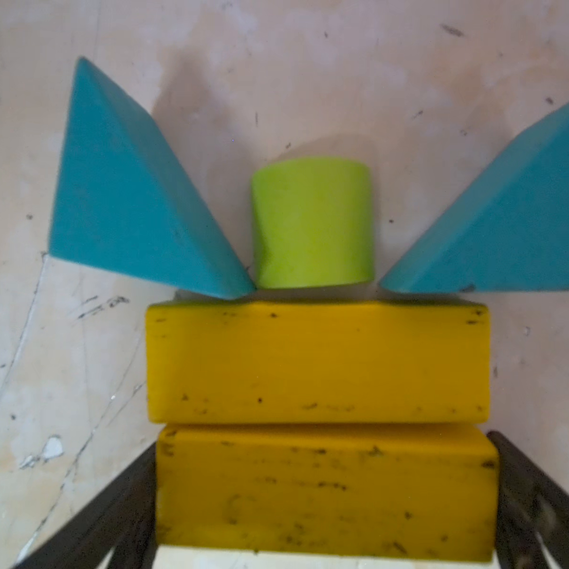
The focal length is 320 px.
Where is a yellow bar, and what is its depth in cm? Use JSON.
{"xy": [258, 362], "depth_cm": 8.4}
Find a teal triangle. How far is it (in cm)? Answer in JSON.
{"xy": [134, 224], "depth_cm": 6.9}
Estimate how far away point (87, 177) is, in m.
0.07
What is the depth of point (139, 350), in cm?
9.9
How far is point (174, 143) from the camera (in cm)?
9.7
